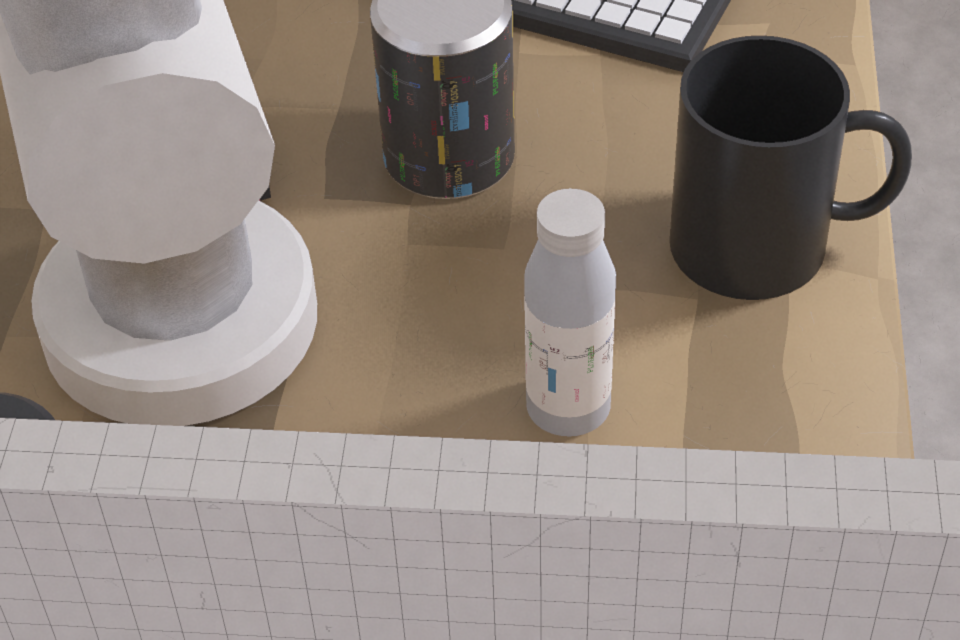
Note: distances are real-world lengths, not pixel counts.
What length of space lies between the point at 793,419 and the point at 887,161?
1449 mm

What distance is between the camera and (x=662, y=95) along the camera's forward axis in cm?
106.6

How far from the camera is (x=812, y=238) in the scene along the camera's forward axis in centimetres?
93.9

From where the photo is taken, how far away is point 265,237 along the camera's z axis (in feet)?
3.115

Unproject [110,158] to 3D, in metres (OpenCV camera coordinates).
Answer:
(-0.158, -0.069, 0.786)

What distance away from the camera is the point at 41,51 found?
77.2cm

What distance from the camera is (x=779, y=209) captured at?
90.9cm

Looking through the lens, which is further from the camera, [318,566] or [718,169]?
[718,169]

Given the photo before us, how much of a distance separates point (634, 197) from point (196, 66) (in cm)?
31.4

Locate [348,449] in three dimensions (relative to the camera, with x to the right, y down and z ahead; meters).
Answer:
(-0.030, 0.030, 0.419)

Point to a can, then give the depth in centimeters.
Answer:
[445, 93], 95.2 centimeters

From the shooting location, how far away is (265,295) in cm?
92.2

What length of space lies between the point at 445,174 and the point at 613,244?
98 millimetres

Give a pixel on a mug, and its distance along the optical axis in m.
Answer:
(760, 190), 0.899 m

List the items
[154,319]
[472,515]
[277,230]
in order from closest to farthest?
[472,515] → [154,319] → [277,230]

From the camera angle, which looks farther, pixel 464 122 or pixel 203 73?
pixel 464 122

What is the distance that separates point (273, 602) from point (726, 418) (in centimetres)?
49.6

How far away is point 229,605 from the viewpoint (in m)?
0.443

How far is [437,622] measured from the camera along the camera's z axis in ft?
1.449
